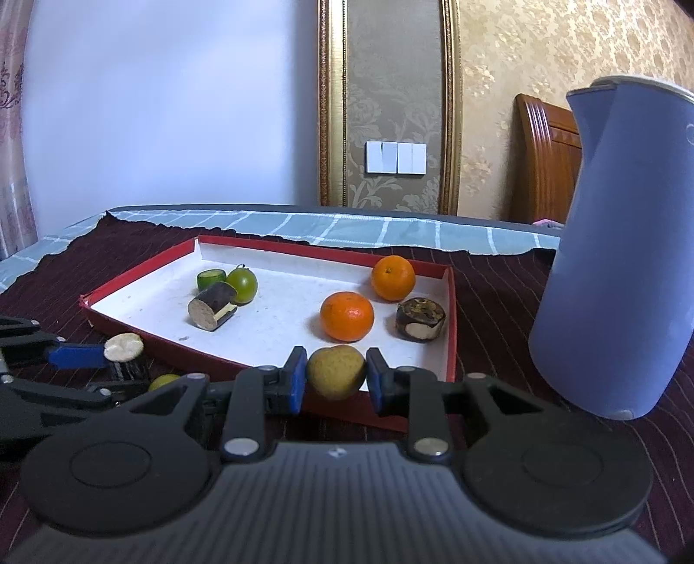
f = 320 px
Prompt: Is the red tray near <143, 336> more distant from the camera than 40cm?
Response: No.

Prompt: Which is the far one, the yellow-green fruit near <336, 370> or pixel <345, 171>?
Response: Pixel <345, 171>.

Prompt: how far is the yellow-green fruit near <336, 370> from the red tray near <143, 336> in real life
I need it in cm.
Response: 16.7cm.

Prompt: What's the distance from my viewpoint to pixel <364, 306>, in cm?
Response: 24.8cm.

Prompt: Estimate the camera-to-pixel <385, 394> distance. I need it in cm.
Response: 9.5cm.

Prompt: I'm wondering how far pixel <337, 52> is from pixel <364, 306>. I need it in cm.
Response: 78.1cm.

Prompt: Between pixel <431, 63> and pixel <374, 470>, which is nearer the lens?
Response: Pixel <374, 470>.

